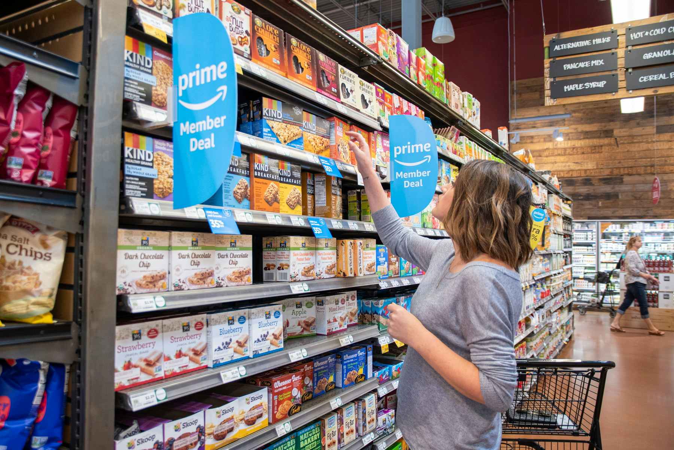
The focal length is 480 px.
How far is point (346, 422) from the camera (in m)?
2.67
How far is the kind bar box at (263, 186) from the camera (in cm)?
217.2
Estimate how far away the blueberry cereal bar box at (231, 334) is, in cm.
196.8
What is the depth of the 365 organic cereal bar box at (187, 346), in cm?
181.2
